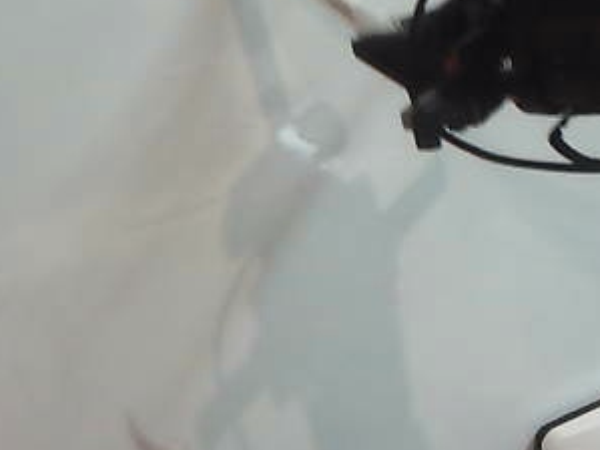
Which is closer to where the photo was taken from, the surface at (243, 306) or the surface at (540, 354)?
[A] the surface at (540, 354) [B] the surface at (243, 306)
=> [B] the surface at (243, 306)
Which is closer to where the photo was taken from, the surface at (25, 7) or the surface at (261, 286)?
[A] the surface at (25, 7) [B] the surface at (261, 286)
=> [A] the surface at (25, 7)
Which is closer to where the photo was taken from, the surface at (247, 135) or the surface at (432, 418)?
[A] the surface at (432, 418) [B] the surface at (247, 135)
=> [B] the surface at (247, 135)
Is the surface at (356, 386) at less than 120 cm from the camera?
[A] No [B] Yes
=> [B] Yes
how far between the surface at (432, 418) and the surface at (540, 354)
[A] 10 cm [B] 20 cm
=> [A] 10 cm
